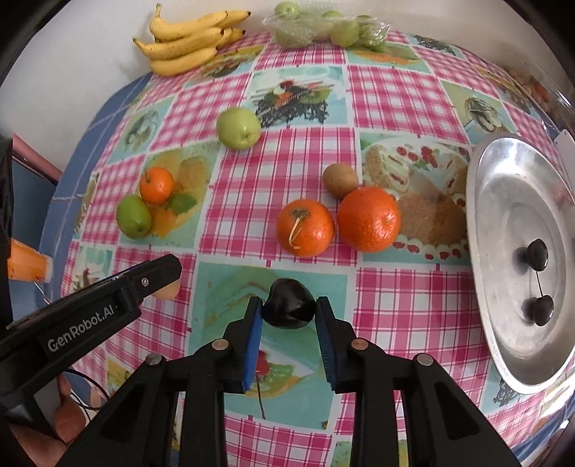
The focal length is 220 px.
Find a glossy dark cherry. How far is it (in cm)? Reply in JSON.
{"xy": [288, 304], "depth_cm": 11.1}
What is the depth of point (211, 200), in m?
0.181
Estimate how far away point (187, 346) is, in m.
0.150
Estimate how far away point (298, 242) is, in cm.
12.6
